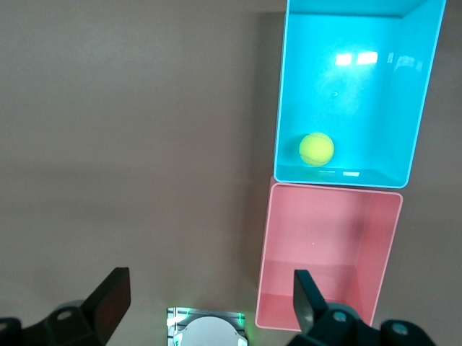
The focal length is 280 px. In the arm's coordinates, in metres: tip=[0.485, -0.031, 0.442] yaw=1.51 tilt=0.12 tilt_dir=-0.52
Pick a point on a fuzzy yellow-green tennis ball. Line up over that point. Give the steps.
Fuzzy yellow-green tennis ball: at (316, 145)
Spot straight below the gripper: (236, 156)
Gap right in the image ≈ 0.154 m
Gap up in the image ≈ 0.028 m
Image right, in the arm's axes = (cos(yaw), sin(yaw)) = (cos(1.51), sin(1.51)) = (0.061, 0.998)
Image up, in the arm's axes = (-sin(yaw), cos(yaw)) = (-0.998, 0.061)
Move = gap right × image right + gap up × image up = 0.154 × (0.061, 0.998) + 0.028 × (-0.998, 0.061) = (-0.019, 0.155) m
Goal = tip + move = (0.485, -0.031) + (-0.019, 0.155) = (0.466, 0.124) m
Distance to move = √((-0.019)² + 0.155²) = 0.156 m
Already lined up (within 0.02 m)? 0.156 ≥ 0.02, so no
